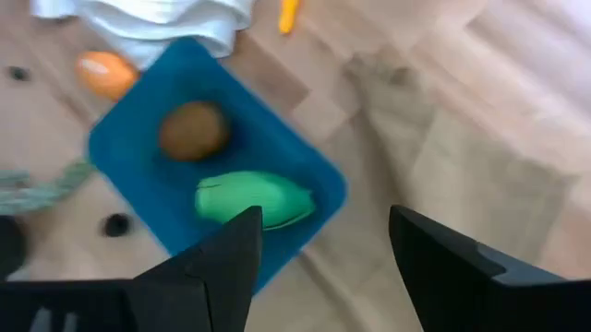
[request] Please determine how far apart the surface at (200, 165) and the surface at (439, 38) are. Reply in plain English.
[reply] Just about 25.1 centimeters.
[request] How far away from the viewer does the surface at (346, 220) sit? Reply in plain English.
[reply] Somewhere near 26.3 centimeters.
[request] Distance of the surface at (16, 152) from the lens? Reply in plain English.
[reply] That's 32.4 centimeters.
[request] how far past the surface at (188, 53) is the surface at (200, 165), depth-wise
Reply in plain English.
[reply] About 3.7 centimeters.
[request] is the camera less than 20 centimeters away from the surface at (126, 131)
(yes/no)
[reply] no
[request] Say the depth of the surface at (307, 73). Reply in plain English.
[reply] Roughly 28.6 centimeters from the viewpoint.
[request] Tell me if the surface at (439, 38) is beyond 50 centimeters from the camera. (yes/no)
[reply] no
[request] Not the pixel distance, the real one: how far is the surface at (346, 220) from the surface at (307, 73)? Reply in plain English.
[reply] approx 14.3 centimeters
